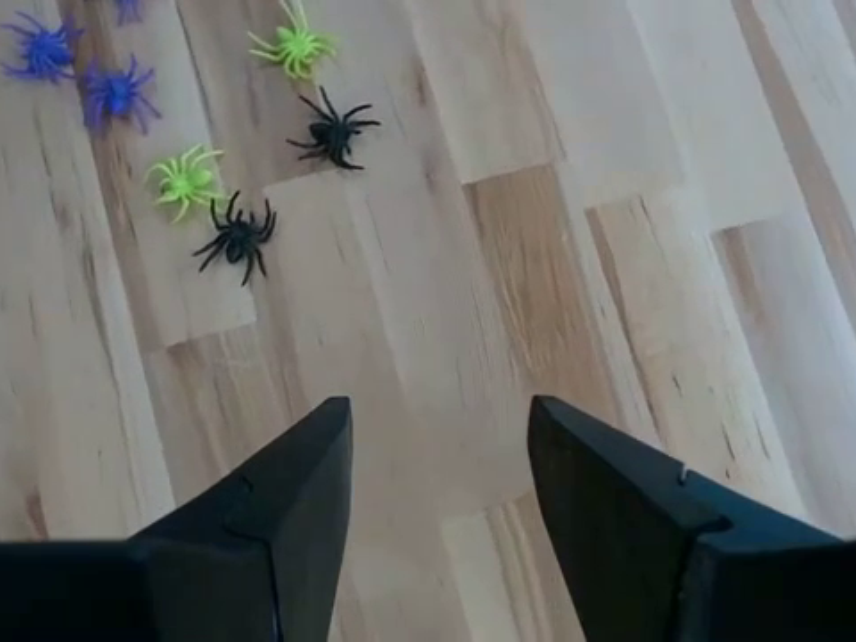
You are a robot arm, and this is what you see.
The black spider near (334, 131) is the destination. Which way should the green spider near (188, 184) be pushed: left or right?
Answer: right
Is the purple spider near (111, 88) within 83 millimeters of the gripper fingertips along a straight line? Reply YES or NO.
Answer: NO
